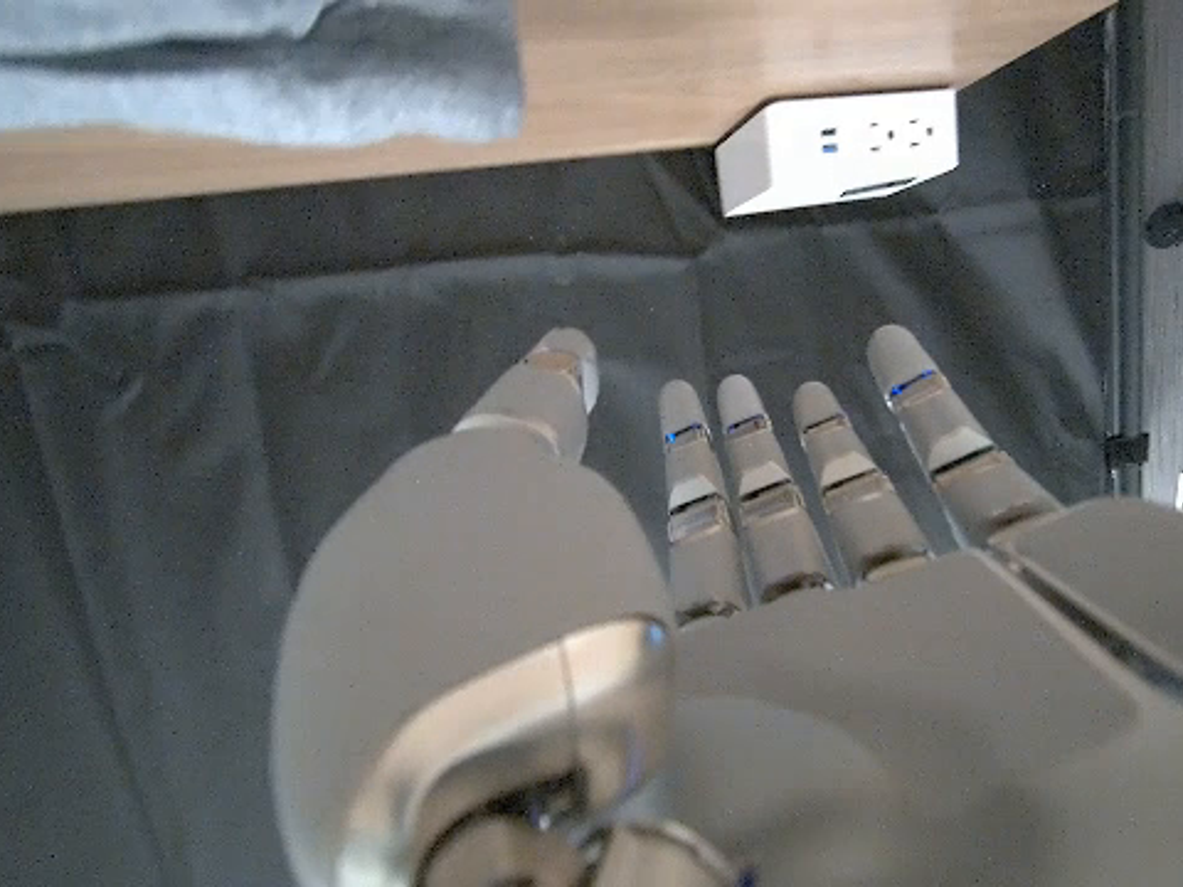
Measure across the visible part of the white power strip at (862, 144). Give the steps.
Physical size ≈ 16.0 cm
Edges: (718, 163), (955, 132)
Apparent size = √((955 − 718)² + (163 − 132)²) = 239 px
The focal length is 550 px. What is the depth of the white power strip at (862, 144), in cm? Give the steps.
Depth = focal length × physical size ÷ apparent size = 550 × 16.0 ÷ 239 = 36.8 cm
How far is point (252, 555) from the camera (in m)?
0.340
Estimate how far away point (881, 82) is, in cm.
33.9
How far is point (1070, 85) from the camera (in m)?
0.476
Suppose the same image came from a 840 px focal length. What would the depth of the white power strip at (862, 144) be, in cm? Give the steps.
Depth = focal length × physical size ÷ apparent size = 840 × 16.0 ÷ 239 = 56.2 cm
